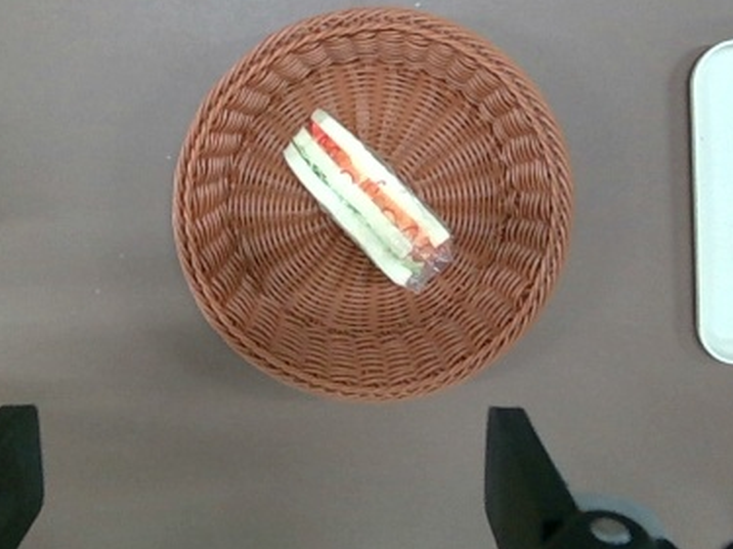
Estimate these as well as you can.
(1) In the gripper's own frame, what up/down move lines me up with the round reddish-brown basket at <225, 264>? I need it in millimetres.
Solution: 86 millimetres down.
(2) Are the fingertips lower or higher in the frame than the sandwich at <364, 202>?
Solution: Lower.
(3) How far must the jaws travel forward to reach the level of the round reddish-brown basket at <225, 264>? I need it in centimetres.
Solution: 41.6 centimetres.
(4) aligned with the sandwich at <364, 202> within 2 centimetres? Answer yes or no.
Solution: No.
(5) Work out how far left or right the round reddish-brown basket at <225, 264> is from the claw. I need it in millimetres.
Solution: 63 millimetres left.
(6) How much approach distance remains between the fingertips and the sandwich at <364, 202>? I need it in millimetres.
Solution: 354 millimetres.
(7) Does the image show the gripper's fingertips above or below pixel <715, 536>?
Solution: Above.
